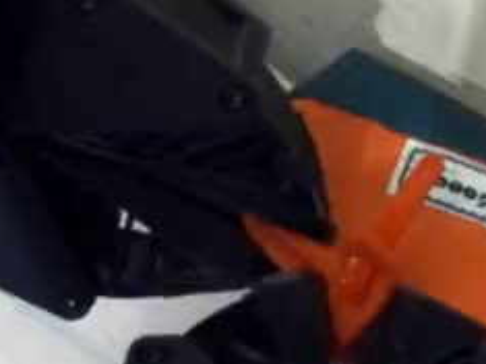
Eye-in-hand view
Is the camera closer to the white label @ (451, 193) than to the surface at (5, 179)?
no
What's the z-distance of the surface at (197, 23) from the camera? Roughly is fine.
around 17 cm
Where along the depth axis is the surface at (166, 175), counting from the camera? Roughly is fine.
around 19 cm
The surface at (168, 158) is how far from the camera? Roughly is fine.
around 18 cm
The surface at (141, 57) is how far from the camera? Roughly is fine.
around 16 cm
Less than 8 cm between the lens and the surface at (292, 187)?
no
